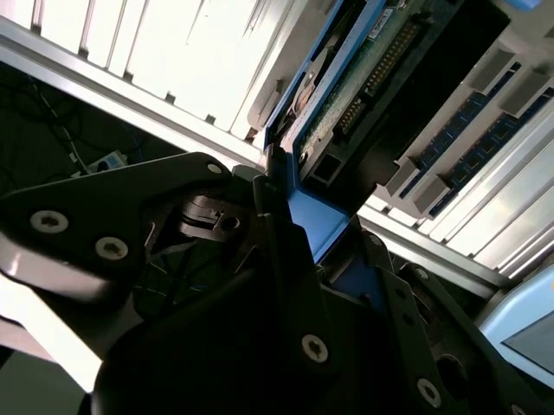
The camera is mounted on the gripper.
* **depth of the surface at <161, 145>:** 121.3 centimetres
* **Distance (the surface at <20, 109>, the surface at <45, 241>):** 141.6 centimetres
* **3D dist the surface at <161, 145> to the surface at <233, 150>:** 96.9 centimetres
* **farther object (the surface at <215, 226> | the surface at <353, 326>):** the surface at <215, 226>
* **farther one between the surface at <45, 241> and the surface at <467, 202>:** the surface at <467, 202>
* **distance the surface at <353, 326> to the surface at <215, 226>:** 5.3 centimetres
